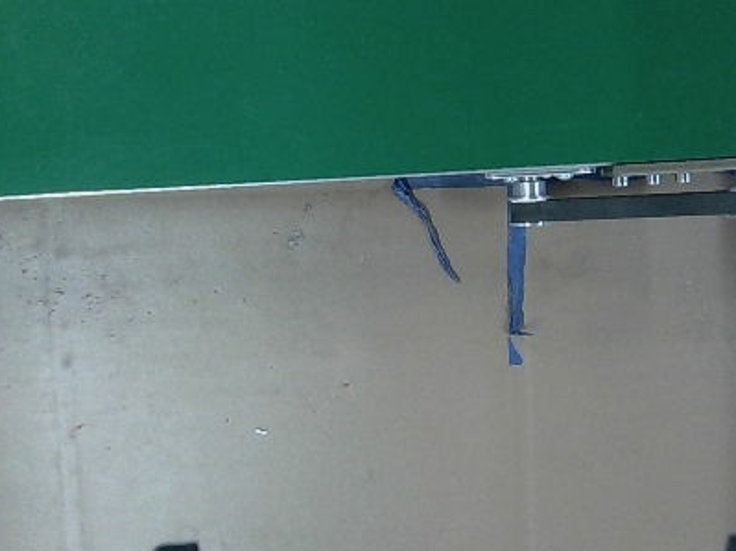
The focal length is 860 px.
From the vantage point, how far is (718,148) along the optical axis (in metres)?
0.374

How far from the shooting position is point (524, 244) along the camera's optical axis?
456 mm

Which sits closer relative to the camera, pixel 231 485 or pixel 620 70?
pixel 620 70

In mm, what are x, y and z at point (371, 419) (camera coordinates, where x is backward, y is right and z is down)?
(-472, 2, 79)

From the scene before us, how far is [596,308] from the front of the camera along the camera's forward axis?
45.9 centimetres

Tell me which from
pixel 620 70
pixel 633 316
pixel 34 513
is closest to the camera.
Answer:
pixel 620 70

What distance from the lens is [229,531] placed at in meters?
0.484

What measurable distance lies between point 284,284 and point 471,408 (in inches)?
4.79

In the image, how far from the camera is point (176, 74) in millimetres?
384

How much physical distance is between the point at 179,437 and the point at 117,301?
8.2 cm

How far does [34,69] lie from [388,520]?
0.294m

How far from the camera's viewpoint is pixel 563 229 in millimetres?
454

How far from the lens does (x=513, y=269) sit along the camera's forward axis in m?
0.458

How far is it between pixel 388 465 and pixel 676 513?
0.160 meters

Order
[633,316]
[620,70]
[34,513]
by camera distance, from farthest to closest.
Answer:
[34,513]
[633,316]
[620,70]

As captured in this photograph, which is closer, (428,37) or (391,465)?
(428,37)

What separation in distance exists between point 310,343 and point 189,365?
0.068 meters

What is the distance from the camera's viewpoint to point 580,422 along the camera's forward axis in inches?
18.38

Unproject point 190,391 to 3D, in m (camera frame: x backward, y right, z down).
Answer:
(-0.475, -0.097, 0.064)

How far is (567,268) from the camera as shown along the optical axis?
1.498 ft

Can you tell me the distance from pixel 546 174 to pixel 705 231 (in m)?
0.124

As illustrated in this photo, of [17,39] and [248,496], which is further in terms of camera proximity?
[248,496]

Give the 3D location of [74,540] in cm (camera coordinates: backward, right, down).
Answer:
(-48.9, -16.4, 14.8)
